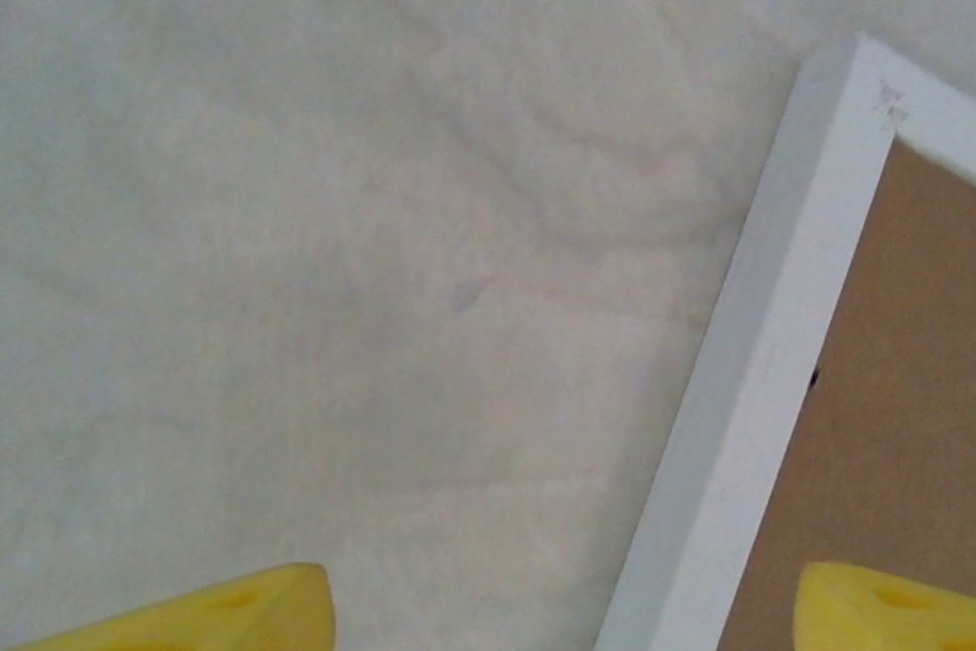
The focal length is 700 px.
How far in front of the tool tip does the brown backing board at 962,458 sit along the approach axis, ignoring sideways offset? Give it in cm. 9.5
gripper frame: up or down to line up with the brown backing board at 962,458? down
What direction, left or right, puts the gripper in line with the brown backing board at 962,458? right
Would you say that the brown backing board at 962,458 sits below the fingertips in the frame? no
